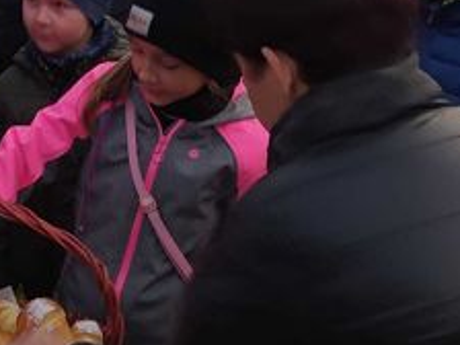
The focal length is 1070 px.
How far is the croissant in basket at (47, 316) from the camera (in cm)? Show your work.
Opposite edges: (18, 323), (69, 323)
Actual span ~ 10.5 cm
Apparent span = 69 - 18 = 51 px
Depth = focal length * actual span / apparent span = 1070 * 10.5 / 51 = 220.3 cm
